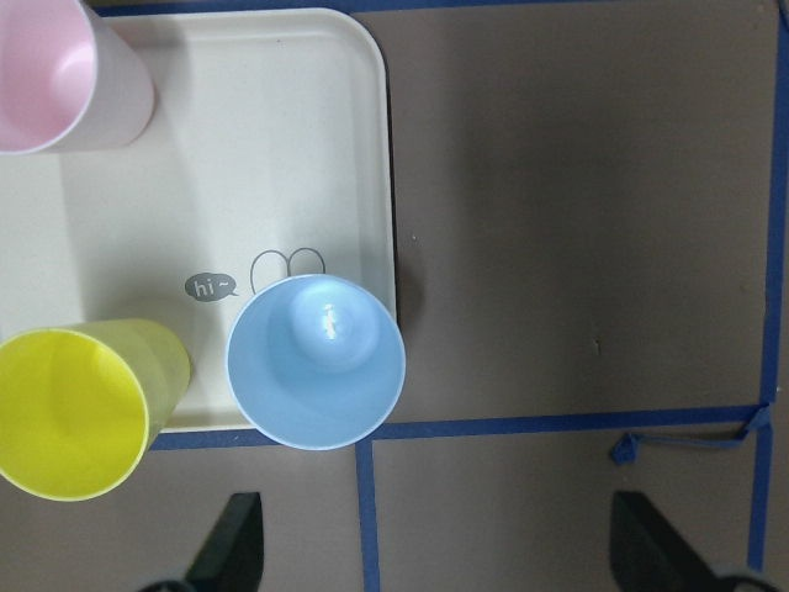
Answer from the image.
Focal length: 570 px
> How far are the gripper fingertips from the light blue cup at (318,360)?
~152 millimeters
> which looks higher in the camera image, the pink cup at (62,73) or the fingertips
the pink cup at (62,73)
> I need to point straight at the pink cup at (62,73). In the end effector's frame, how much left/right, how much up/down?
173 millimeters left and 153 millimeters up
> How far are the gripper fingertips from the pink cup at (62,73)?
~264 millimeters
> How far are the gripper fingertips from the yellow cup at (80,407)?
~205 millimeters
